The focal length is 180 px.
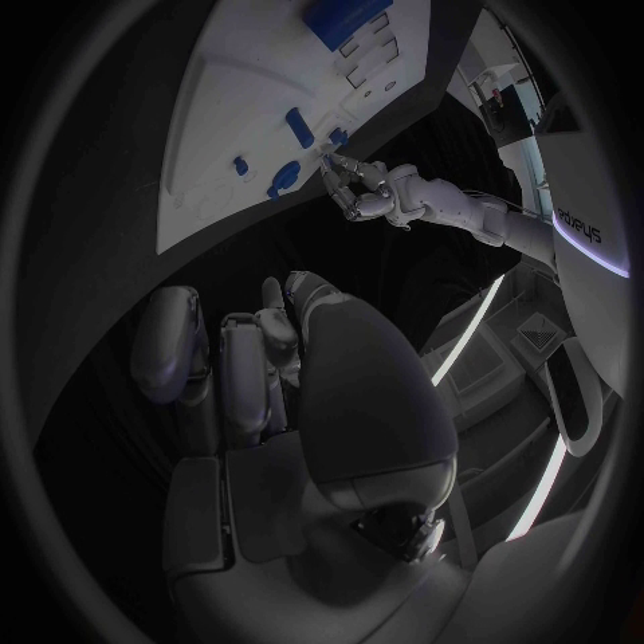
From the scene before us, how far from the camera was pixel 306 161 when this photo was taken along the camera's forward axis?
31.0 cm

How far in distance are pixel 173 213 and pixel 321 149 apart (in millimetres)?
280

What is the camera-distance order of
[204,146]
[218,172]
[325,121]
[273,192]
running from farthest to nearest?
[273,192], [325,121], [218,172], [204,146]

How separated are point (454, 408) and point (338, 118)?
292.5 centimetres

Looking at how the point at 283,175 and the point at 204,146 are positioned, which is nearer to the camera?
the point at 204,146

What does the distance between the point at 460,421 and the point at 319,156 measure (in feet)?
9.621

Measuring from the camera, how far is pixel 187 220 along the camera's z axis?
0.597 feet

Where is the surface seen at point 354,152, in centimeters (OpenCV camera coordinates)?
(11.7, -42.0, 46.2)

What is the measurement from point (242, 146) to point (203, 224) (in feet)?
0.417

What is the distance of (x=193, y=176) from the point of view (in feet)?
0.414

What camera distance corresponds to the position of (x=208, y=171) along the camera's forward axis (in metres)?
0.138

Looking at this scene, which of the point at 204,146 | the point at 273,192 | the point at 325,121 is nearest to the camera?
the point at 204,146

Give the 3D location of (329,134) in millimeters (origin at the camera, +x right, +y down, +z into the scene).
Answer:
(22, -262, 253)

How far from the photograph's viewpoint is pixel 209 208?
0.670 feet

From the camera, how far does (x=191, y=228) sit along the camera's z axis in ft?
0.671

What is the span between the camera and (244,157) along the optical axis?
164mm

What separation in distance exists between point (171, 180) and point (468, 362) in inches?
128.78

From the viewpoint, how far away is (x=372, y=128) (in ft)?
1.153

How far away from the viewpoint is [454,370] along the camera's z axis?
91.52 inches

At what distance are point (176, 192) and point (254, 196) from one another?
0.611 ft

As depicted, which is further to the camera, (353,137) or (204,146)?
(353,137)

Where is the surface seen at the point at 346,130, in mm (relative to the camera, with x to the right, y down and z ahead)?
(59, -301, 279)

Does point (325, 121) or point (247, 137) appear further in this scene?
point (325, 121)
